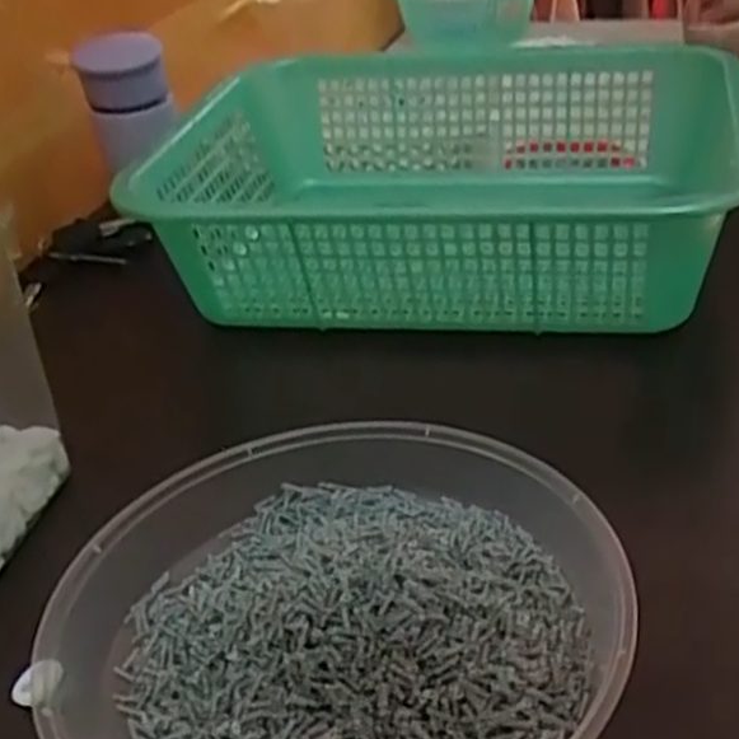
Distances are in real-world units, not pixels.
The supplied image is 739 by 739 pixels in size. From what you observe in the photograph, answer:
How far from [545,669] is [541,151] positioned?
1.705 feet

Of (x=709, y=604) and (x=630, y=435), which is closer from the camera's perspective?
(x=709, y=604)

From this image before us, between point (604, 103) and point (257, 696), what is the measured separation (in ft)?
1.871

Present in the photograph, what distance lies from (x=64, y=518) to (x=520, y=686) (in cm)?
28.3

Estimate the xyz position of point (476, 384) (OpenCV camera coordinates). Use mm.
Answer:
(67, 10, 580)

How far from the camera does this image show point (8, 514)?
0.478 m

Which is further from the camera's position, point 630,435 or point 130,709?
point 630,435

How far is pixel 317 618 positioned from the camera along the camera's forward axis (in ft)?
1.197

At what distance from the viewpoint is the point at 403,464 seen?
472 millimetres

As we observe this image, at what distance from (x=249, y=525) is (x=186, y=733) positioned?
12.5 cm

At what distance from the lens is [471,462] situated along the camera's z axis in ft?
1.498

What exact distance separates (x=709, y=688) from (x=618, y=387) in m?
0.218

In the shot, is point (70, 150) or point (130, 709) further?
point (70, 150)

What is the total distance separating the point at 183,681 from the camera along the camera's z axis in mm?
382

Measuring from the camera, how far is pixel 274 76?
0.797m

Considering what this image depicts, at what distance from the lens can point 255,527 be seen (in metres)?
0.465

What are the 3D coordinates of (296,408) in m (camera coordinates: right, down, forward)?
(-0.047, 0.028, 0.635)

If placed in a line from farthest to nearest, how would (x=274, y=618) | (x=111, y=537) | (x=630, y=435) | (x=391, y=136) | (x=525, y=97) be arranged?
1. (x=391, y=136)
2. (x=525, y=97)
3. (x=630, y=435)
4. (x=111, y=537)
5. (x=274, y=618)

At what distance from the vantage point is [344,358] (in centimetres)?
62.1

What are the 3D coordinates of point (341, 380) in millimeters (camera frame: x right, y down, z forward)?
(-17, 9, 618)

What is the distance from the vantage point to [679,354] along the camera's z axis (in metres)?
0.566

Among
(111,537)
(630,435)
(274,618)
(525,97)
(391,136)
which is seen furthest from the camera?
(391,136)

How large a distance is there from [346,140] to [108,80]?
193 mm
